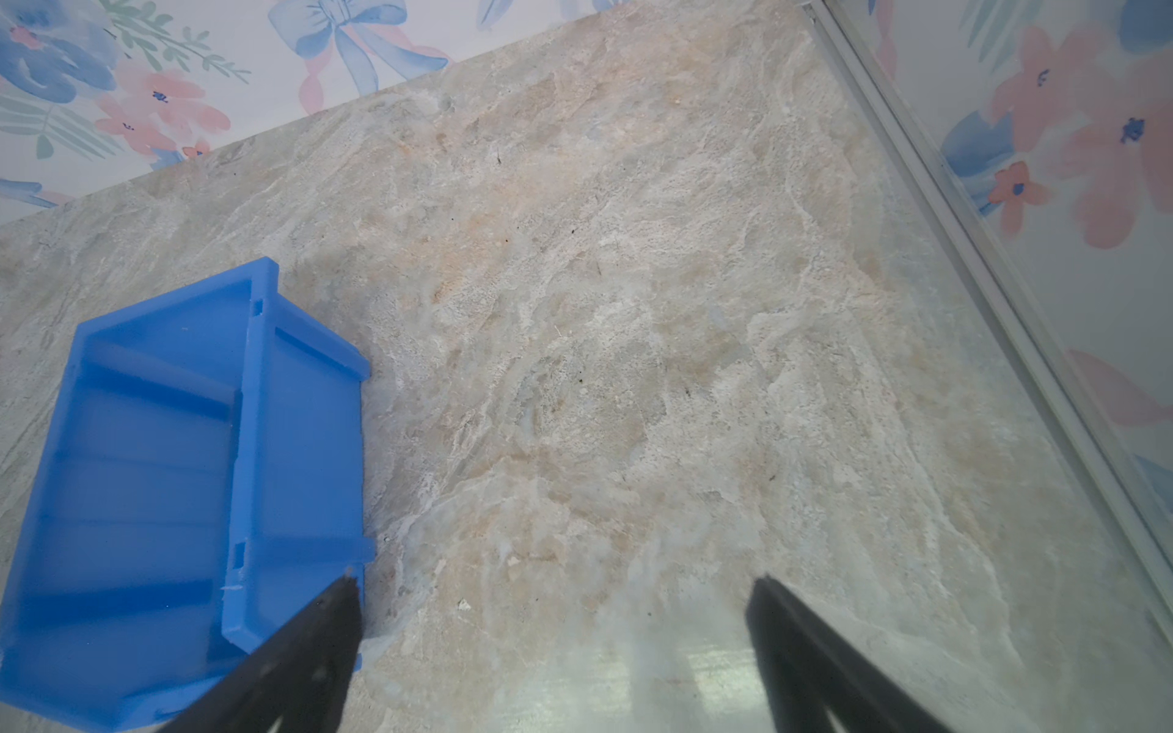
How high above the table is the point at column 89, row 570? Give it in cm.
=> 8.0 cm.
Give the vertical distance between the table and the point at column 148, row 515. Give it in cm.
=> 5.2 cm.
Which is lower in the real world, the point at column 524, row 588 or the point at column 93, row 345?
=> The point at column 524, row 588.
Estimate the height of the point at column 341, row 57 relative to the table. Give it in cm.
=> 3.5 cm.
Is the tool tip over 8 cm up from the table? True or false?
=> True.
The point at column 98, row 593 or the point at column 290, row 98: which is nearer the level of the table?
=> The point at column 290, row 98.
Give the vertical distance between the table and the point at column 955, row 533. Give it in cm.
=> 0.0 cm.
